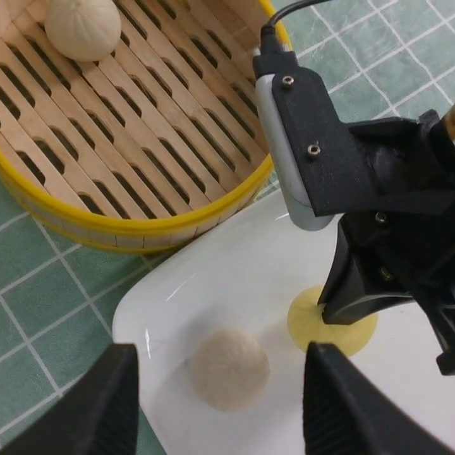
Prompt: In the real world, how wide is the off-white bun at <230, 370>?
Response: It measures about 0.050 m.

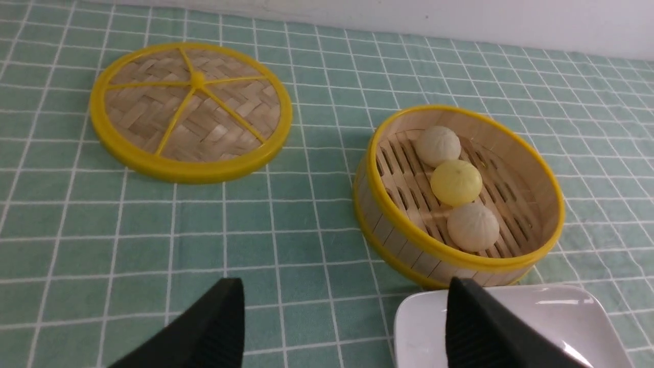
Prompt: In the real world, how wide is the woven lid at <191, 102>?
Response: It measures about 0.217 m.

